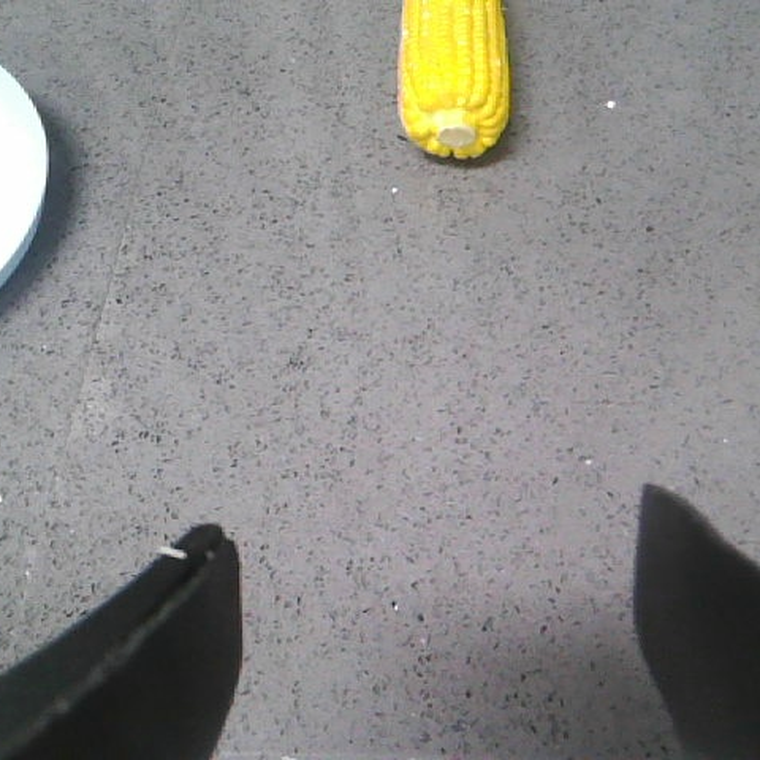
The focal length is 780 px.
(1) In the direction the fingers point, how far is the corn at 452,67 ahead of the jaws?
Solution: 272 millimeters.
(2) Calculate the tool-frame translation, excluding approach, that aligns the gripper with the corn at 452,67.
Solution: 6 millimeters right, 71 millimeters up.
